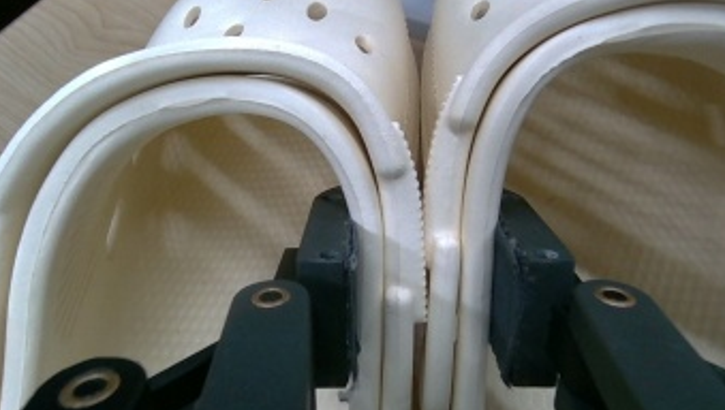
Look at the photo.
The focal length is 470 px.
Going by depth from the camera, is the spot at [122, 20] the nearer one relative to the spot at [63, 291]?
no

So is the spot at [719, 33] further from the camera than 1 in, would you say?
yes

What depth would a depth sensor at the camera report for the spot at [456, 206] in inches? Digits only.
3.5

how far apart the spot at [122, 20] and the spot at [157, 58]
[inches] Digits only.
12.3

